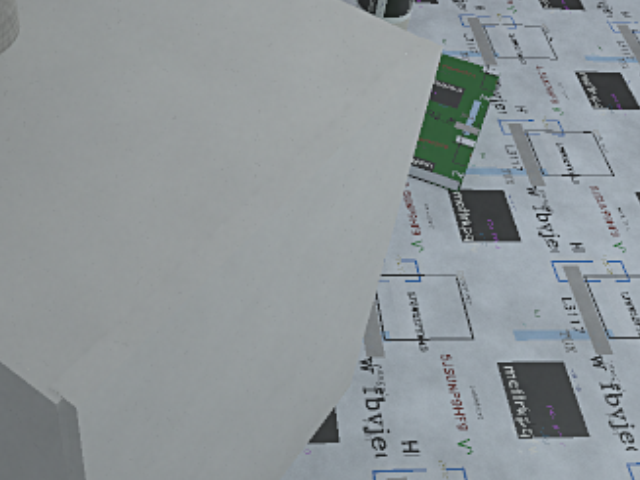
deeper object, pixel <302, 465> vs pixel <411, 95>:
pixel <302, 465>
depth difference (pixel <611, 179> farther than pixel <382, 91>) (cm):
55.5
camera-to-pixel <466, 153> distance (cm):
101.2
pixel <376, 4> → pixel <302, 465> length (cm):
61.8
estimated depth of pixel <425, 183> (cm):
99.7
